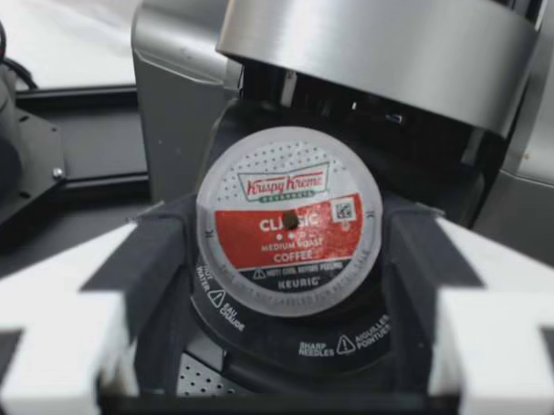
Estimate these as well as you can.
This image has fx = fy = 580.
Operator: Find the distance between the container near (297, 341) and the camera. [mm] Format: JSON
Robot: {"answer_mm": 185}
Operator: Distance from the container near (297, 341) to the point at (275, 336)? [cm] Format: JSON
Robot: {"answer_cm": 0.7}
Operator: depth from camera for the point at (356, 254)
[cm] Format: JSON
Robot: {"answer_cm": 11.6}
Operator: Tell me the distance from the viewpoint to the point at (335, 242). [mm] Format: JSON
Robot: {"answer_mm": 116}
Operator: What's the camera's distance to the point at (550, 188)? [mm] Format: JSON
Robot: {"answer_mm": 235}
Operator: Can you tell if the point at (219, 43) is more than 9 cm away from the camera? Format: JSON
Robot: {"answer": true}
